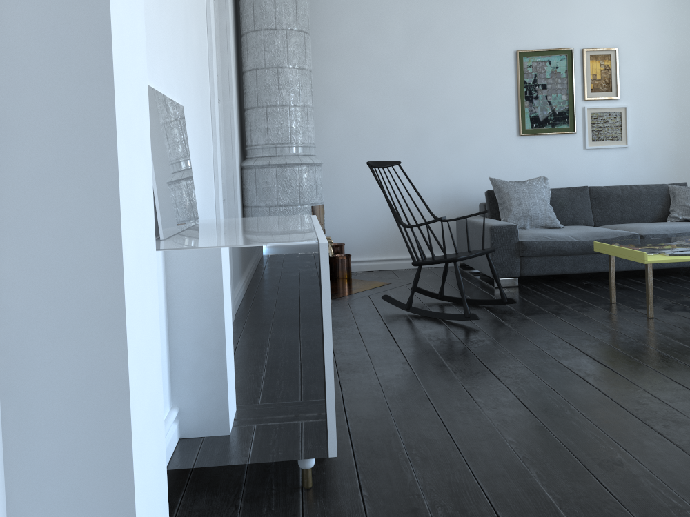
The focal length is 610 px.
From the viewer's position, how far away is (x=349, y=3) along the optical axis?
5.42 meters

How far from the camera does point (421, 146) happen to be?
565cm

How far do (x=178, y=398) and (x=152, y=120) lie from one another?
34.3 inches

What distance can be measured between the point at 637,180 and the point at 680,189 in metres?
0.53

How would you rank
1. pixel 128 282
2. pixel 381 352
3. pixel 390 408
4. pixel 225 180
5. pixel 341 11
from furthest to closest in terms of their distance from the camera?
pixel 341 11, pixel 225 180, pixel 381 352, pixel 390 408, pixel 128 282

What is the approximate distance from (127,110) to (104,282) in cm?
29

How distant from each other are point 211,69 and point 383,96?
97.9 inches

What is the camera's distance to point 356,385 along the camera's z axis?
2718 millimetres

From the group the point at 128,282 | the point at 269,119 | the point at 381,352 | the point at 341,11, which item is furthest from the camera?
the point at 341,11

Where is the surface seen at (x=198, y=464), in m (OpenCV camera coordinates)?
(-0.41, 0.57, 1.77)

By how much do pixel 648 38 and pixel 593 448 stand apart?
502cm

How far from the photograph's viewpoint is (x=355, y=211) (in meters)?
5.69

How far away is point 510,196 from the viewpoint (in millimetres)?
5141

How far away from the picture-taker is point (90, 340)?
99cm

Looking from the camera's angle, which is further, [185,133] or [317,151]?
[317,151]

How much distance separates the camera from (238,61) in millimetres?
5233

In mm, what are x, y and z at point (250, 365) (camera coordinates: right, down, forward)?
(-265, 295, 1743)

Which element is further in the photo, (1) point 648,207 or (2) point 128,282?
(1) point 648,207

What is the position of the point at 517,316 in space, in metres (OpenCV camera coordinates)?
(1.06, 0.35, 3.82)

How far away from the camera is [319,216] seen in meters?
5.19

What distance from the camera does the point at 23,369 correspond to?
0.99 m

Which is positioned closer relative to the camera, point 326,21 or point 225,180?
point 225,180

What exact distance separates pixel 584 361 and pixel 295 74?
3.21 metres
